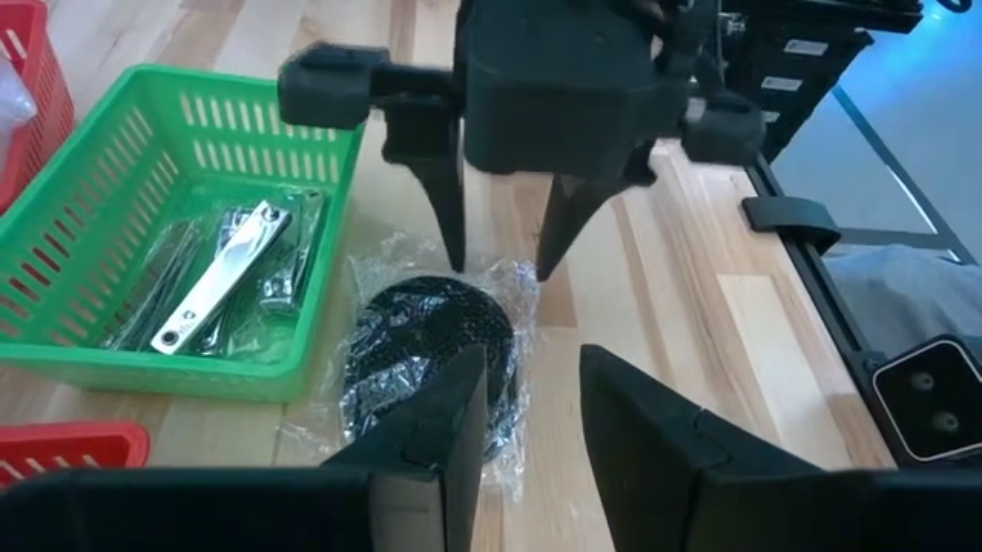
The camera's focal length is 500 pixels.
Is the black disc near [431, 316] or the red basket near [39, 137] located farther from the gripper's fingertips? Format: JSON
=> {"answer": "red basket"}
Relative to the black disc near [431, 316], tell me if the green basket near [181, 143] is right or left in the image. Format: JSON
=> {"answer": "left"}
Will moving the gripper forward by 0.2 m undershoot the green basket near [181, 143] at the fingertips? Format: JSON
=> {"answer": false}
